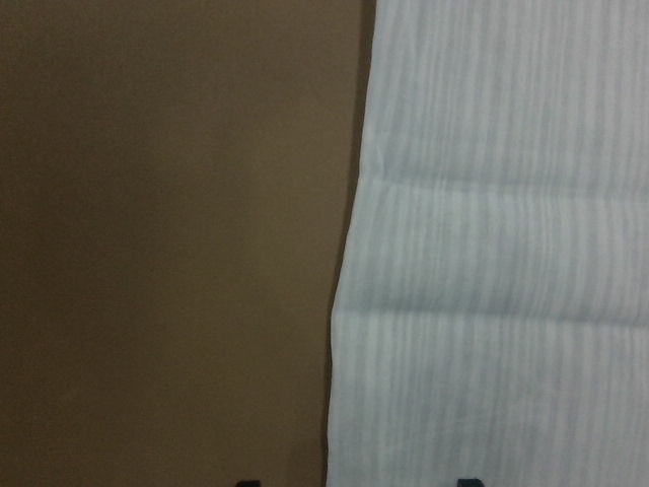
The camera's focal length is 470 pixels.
Less than 100 millimetres between the lens and point (79, 166)?
Nope

What distance separates point (434, 111) from the camera? Roughly is fine. Reply in plain English.
Looks like 156 millimetres.

Let me know the depth of point (62, 224). Roughly is fine. Reply in plain English.
Somewhere near 164 millimetres.

From where this photo was taken, how far away is point (469, 59)? Roughly is fine. Reply in plain English.
I'd estimate 157 millimetres.

what's the real distance point (567, 47) to point (62, 224)
Roughly is fine. Reply in plain English.
roughly 181 millimetres

Now find how far point (80, 371) is from point (434, 111). Roughly is fine. Reply in plain English.
approx 148 millimetres

How much distance separates the camera from point (567, 47)? Roughly is fine. Reply in plain English.
Depth: 155 millimetres.

